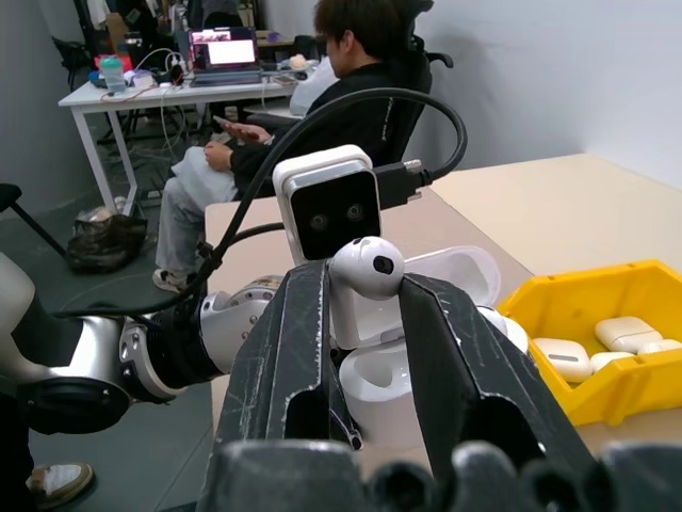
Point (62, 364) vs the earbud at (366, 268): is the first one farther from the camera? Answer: yes
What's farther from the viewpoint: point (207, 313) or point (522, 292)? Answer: Point (522, 292) is the farther one.
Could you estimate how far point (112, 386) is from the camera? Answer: Its depth is about 28.2 centimeters.
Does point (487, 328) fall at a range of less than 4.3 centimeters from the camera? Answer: no
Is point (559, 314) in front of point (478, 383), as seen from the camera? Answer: no
